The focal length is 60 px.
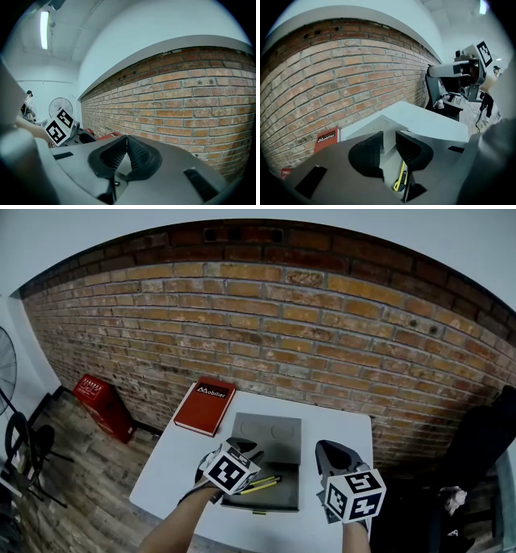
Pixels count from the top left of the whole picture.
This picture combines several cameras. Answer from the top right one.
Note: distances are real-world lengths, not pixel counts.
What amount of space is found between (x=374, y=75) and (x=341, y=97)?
0.245m

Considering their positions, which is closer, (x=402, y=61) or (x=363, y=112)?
(x=363, y=112)

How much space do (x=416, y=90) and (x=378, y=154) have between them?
2.868ft

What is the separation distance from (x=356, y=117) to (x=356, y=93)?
162 millimetres

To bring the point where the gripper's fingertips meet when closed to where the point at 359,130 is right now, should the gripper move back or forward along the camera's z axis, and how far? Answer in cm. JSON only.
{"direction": "forward", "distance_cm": 14.9}

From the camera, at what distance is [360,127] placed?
0.349 metres

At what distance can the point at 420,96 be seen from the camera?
0.919 m

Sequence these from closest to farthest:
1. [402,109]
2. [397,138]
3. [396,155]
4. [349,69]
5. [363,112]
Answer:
[397,138], [396,155], [349,69], [363,112], [402,109]

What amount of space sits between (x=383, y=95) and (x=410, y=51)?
58.9cm

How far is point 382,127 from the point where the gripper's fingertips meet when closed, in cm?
17.7

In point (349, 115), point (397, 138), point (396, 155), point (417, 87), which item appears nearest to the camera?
point (397, 138)

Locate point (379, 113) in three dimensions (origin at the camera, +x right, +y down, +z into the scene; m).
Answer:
(-0.071, 0.085, 0.467)

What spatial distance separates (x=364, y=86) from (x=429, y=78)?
2.653 ft

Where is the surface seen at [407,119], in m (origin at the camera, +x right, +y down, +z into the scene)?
(0.119, 0.111, 0.363)

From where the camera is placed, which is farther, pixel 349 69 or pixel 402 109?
pixel 402 109

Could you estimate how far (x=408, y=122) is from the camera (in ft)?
1.124

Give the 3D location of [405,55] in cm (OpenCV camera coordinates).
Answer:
(16.8, -46.2, 50.1)

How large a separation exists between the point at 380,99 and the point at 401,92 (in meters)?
0.250

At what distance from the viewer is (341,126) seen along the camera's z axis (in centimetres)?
32.5

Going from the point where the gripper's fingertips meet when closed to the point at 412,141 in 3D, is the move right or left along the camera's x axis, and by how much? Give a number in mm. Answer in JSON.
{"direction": "right", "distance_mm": 20}

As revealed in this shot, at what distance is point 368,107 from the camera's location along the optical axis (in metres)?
0.426

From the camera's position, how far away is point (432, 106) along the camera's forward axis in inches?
29.45

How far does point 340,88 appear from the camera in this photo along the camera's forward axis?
281 millimetres

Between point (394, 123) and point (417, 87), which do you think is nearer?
point (394, 123)

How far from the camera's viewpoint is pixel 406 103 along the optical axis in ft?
1.842

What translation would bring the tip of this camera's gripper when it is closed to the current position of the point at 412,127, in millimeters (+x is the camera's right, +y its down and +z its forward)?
(126, 84, 193)

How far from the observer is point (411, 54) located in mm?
550
